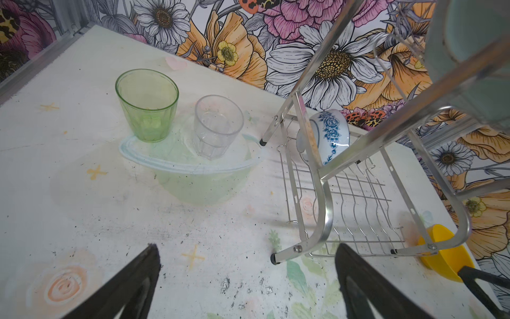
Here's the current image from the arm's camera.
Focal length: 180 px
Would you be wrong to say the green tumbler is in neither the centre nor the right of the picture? no
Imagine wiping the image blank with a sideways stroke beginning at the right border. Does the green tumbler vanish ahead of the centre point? no
